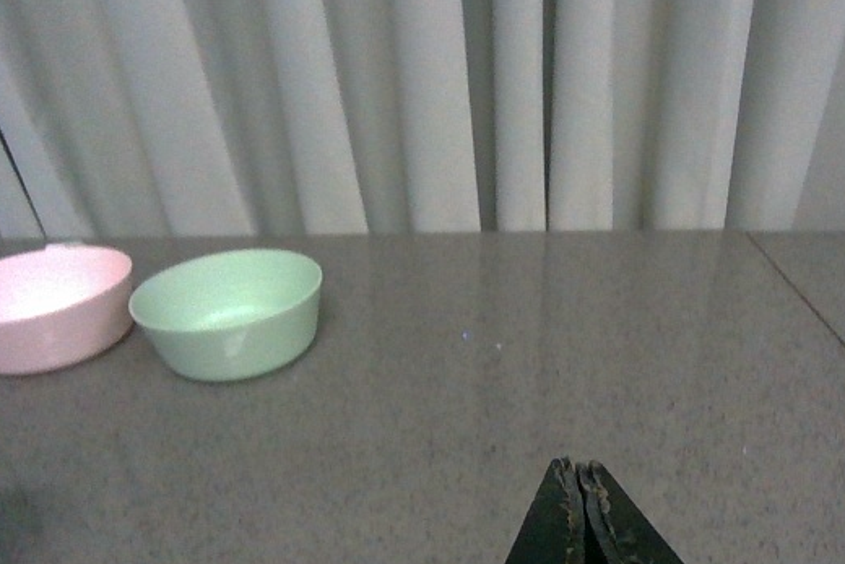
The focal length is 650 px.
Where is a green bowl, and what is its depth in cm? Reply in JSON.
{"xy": [226, 334], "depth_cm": 36.8}
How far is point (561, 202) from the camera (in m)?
0.62
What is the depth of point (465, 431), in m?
0.36
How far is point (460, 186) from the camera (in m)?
0.60
